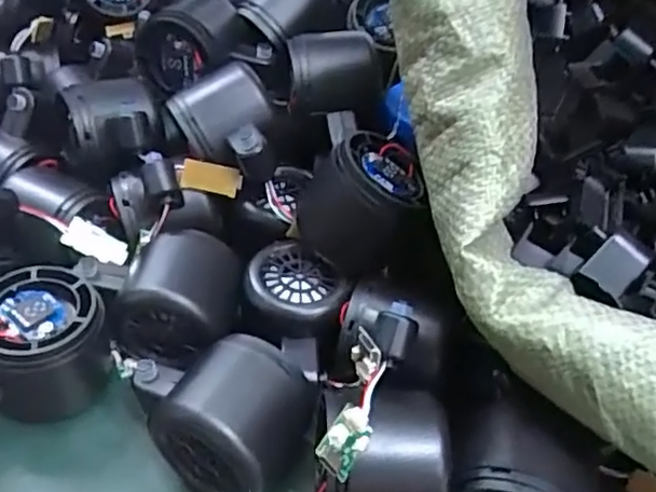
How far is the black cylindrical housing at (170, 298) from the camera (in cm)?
35.0
